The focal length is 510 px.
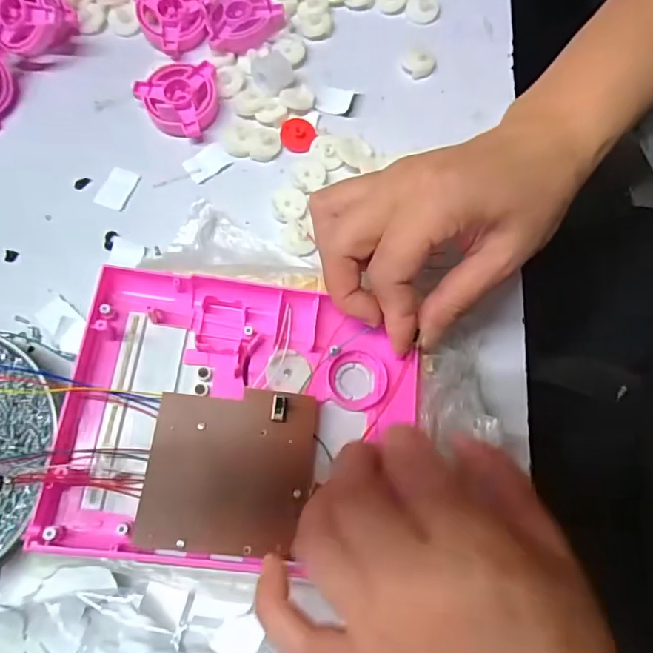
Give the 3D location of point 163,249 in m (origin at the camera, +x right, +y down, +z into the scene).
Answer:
(-0.102, -0.049, 0.321)

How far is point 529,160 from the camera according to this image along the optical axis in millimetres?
221

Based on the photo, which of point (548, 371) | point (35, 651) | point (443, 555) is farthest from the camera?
point (548, 371)

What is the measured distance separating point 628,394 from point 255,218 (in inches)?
9.61

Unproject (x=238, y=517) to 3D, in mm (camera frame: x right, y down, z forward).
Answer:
(-39, 85, 228)

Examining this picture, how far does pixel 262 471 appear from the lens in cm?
23.5

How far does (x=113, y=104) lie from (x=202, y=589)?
31.4 cm

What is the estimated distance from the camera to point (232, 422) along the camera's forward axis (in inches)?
9.53

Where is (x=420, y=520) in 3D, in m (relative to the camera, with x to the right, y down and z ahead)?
(0.033, 0.067, 0.177)

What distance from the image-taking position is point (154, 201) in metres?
0.333

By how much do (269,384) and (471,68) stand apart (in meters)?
0.267

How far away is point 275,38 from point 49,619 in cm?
38.2

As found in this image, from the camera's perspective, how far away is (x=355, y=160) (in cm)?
33.3

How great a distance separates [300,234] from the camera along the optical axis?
1.039 feet

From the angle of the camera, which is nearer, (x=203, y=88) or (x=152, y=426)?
(x=152, y=426)

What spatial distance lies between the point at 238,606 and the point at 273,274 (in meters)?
0.161

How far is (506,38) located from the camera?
363 mm

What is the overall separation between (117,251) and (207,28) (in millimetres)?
171

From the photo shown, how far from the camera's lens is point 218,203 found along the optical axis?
1.085 feet

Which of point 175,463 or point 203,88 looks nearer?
point 175,463

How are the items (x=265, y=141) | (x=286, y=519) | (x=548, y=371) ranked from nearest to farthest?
(x=286, y=519)
(x=548, y=371)
(x=265, y=141)

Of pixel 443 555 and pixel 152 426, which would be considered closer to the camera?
pixel 443 555

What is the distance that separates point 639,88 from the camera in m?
0.245
